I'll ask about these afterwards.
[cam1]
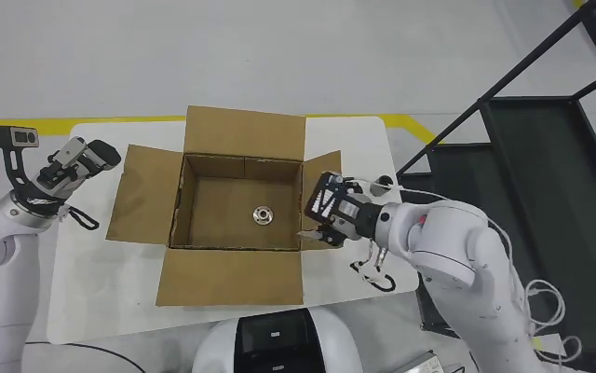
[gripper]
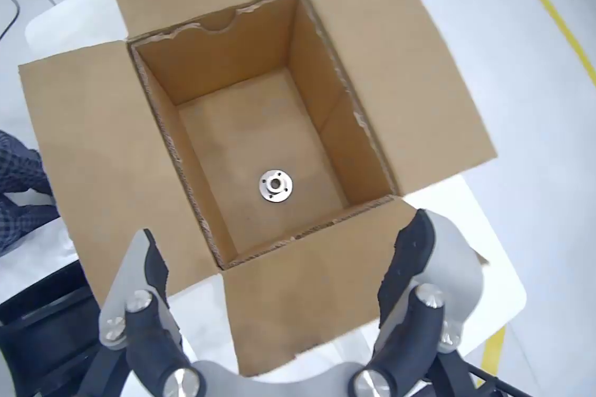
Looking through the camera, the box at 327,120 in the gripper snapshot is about 40.4 cm away.
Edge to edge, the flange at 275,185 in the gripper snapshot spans 5.8 cm.
